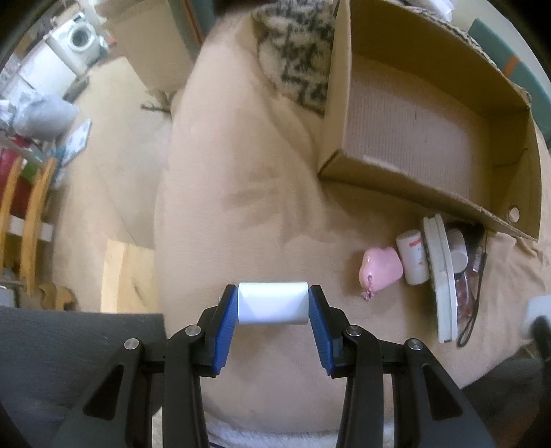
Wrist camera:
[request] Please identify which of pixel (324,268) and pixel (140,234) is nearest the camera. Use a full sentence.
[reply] Depth-wise, of pixel (324,268) and pixel (140,234), the nearer is pixel (324,268).
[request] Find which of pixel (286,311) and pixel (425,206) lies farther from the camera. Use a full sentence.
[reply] Ranking pixel (286,311) and pixel (425,206) by depth, the farther comes out as pixel (425,206).
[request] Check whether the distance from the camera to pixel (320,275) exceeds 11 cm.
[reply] yes
